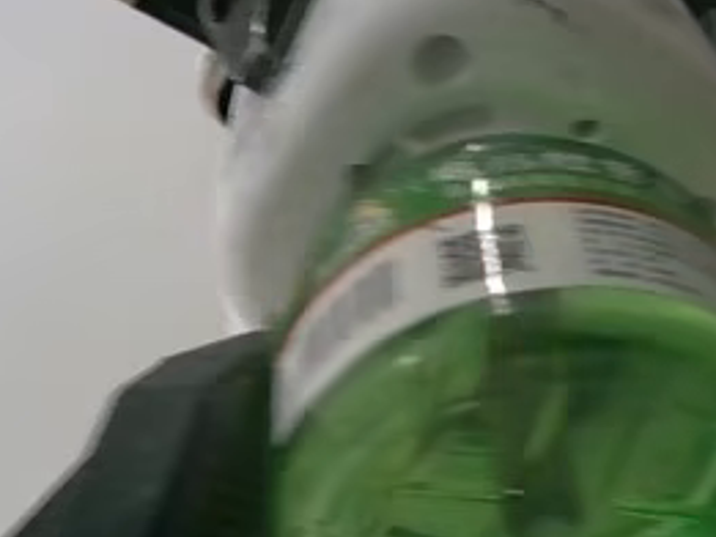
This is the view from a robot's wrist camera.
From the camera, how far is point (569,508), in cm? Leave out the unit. 9.5
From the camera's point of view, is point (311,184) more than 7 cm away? yep
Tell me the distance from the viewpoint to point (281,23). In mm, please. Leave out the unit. 133
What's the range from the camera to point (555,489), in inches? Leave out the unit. 3.7
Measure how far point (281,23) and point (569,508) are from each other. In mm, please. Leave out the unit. 69
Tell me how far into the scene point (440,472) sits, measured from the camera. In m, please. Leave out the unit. 0.091
